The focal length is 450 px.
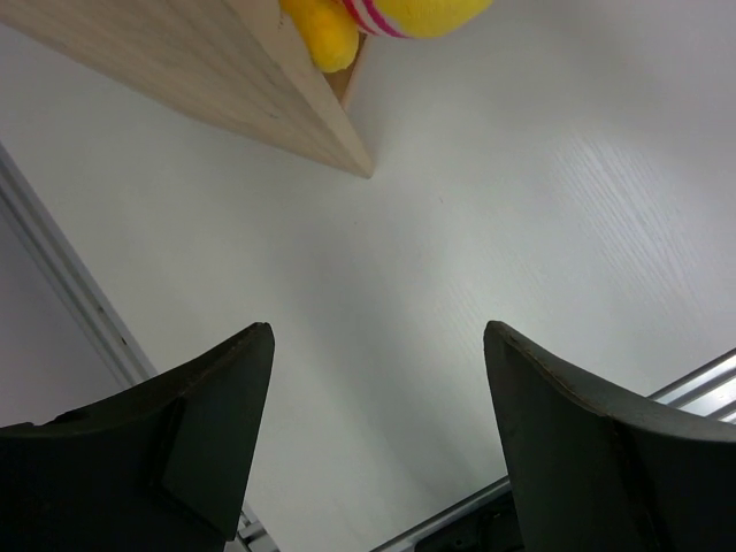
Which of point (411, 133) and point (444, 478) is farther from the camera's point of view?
point (444, 478)

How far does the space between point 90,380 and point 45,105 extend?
29.6cm

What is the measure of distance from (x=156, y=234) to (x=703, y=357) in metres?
0.561

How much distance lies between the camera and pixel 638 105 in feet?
1.353

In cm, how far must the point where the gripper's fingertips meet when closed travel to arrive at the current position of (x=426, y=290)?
30.3

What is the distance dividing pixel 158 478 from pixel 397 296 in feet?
1.253

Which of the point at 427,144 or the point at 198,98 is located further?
the point at 427,144

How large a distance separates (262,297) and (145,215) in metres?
0.149

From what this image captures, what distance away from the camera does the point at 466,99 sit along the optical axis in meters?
0.426

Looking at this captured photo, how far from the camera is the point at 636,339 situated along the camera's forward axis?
435 mm

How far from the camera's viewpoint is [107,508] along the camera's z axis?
63mm

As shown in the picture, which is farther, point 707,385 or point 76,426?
point 707,385

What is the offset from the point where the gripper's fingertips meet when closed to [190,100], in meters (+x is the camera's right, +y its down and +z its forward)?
(-0.128, -0.141, 0.158)

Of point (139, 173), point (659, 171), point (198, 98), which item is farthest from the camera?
point (139, 173)

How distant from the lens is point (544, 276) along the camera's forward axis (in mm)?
436

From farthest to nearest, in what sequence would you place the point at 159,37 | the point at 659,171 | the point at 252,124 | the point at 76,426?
the point at 659,171
the point at 252,124
the point at 159,37
the point at 76,426

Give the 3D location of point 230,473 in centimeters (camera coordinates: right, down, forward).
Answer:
(-3.5, 4.8, 10.9)

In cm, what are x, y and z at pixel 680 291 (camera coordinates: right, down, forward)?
(29.4, 1.4, 42.7)

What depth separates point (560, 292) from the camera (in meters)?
0.437

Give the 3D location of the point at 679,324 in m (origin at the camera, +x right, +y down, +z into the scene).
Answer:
(0.295, 0.047, 0.430)

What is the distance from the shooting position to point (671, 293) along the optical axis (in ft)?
1.403

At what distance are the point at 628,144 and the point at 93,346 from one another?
0.610m

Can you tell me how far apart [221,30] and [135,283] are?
419mm

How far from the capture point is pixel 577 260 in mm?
432

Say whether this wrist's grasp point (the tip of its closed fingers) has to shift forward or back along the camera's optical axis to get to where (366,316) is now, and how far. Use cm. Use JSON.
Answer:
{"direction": "forward", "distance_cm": 30.7}

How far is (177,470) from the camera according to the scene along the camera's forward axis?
0.266 ft

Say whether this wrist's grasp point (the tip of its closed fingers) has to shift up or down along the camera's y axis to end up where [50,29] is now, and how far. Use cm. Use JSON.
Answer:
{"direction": "up", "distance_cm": 13.8}
